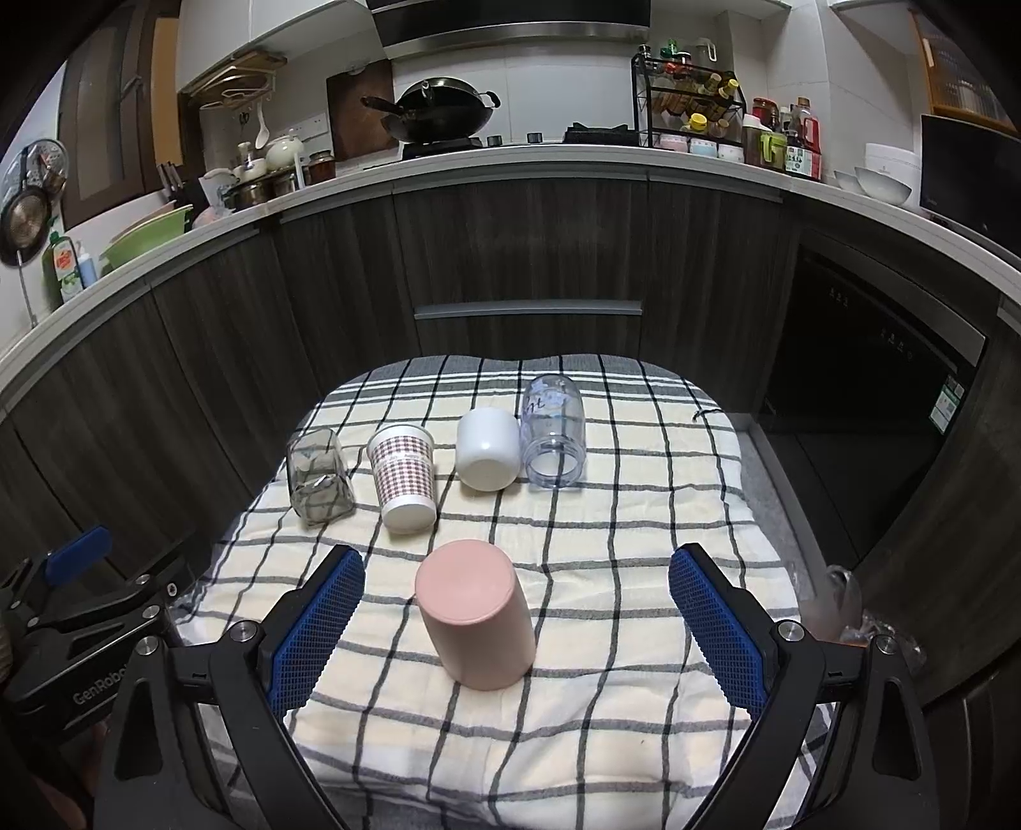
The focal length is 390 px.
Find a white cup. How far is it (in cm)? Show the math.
Location: (487, 462)
Opposite edges: (487, 407), (487, 491)
Span in pixels = 491 - 407 = 84 px
Real span: about 8.4 cm
Distance = focal length * real span / span in pixels = 390 * 8.4 / 84 = 39.0 cm
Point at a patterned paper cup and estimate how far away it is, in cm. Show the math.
Location: (402, 447)
Opposite edges: (374, 480), (434, 477)
Span in pixels = sqrt((434 - 374)^2 + (480 - 477)^2) = 60 px
Real span: about 5.8 cm
Distance = focal length * real span / span in pixels = 390 * 5.8 / 60 = 37.7 cm
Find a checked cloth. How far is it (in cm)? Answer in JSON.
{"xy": [618, 730], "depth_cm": 21.0}
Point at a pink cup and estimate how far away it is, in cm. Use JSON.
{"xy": [469, 595], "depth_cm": 19.8}
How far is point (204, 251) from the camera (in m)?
0.592
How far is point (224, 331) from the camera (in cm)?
71.2
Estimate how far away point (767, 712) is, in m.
0.045
